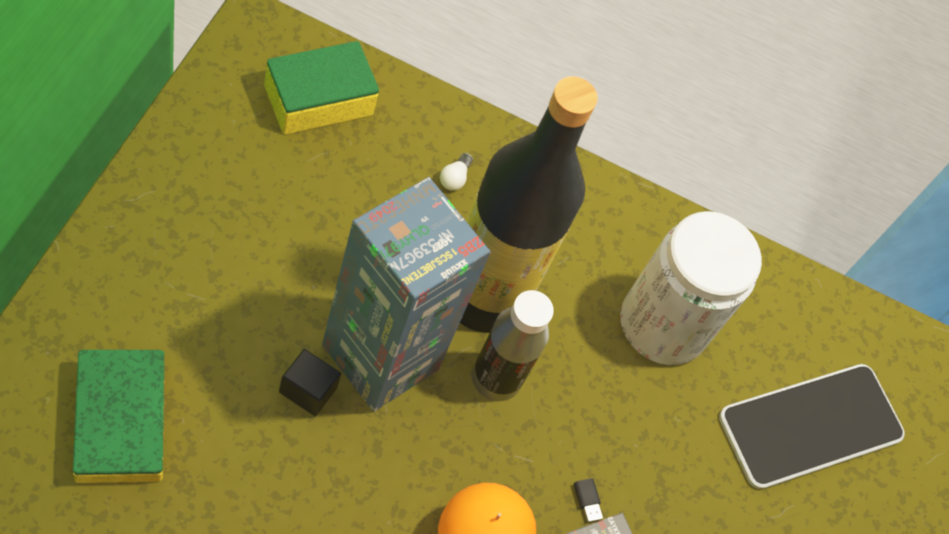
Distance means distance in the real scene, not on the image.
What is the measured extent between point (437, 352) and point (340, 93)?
26.2cm

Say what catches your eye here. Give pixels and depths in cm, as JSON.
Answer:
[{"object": "block", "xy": [309, 382], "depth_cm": 109.6}, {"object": "phone", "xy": [810, 426], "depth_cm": 119.7}]

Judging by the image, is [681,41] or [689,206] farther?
[681,41]

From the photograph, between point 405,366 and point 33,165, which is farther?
point 33,165

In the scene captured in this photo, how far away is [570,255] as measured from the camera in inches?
48.75

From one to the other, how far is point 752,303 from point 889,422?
0.156 meters

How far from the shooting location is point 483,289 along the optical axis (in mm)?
1123

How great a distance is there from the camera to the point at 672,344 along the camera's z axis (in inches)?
45.89

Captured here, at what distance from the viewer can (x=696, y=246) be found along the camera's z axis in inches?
43.47

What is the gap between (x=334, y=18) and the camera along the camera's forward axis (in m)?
2.352

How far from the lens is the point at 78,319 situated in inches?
44.05

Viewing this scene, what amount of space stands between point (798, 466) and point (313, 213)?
0.466 meters

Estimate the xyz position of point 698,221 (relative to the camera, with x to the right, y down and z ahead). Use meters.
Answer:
(0.179, -0.036, 1.116)

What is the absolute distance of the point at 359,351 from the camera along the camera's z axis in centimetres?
108.6

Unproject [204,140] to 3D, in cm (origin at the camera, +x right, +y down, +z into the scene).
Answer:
(-23.6, -11.0, 121.9)

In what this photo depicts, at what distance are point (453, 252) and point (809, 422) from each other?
0.404 meters

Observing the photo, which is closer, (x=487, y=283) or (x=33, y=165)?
(x=487, y=283)

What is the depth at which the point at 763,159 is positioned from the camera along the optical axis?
2.394 meters
